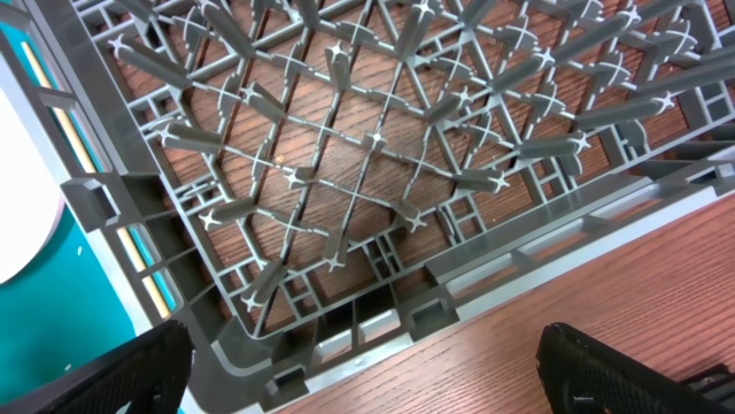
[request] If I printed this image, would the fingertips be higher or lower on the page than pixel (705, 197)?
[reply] Lower
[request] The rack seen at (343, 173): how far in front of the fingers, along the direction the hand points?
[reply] Approximately 203 mm
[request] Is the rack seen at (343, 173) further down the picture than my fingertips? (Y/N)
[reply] N
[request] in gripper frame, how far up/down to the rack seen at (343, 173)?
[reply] 27 mm down
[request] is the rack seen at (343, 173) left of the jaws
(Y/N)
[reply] Y
